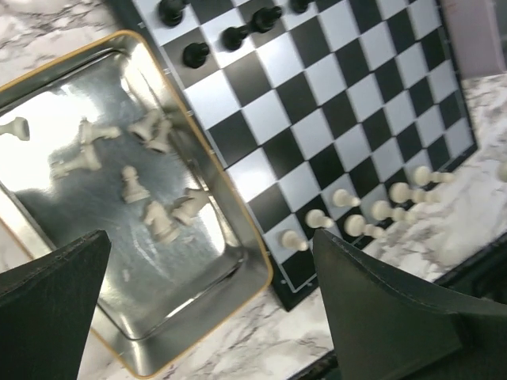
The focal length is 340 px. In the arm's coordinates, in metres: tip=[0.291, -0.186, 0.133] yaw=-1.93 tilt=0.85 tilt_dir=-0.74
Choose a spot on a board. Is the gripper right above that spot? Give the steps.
Board: at (327, 107)
Where the gripper would land: (157, 206)
Offset right in the image ≈ 0.139 m
Offset up in the image ≈ 0.077 m
Image right, in the arm's axes = (cos(yaw), sin(yaw)) = (cos(-1.93), sin(-1.93)) = (-0.352, -0.936)
Image up, in the arm's axes = (-sin(yaw), cos(yaw)) = (0.936, -0.352)
Move = offset right · image right + offset up · image up = 0.139 · (-0.352, -0.936) + 0.077 · (0.936, -0.352) = (0.023, -0.157) m
New position = tip + move = (0.291, -0.186) + (0.023, -0.157) = (0.314, -0.343) m
Distance to move = √(0.023² + (-0.157)²) = 0.159 m
Lined up (within 0.02 m)? 0.159 ≥ 0.02, so no
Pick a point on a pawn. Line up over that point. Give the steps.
Pawn: at (17, 128)
Where the gripper would land: (157, 206)
Offset right in the image ≈ -0.085 m
Offset up in the image ≈ 0.053 m
Image right, in the arm's axes = (cos(yaw), sin(yaw)) = (cos(-1.93), sin(-1.93)) = (-0.352, -0.936)
Image up, in the arm's axes = (-sin(yaw), cos(yaw)) = (0.936, -0.352)
Move = offset right · image right + offset up · image up = -0.085 · (-0.352, -0.936) + 0.053 · (0.936, -0.352) = (0.080, 0.061) m
New position = tip + move = (0.291, -0.186) + (0.080, 0.061) = (0.371, -0.125) m
Distance to move = √(0.080² + 0.061²) = 0.101 m
Lined up before the move (within 0.02 m)? 0.101 ≥ 0.02, so no
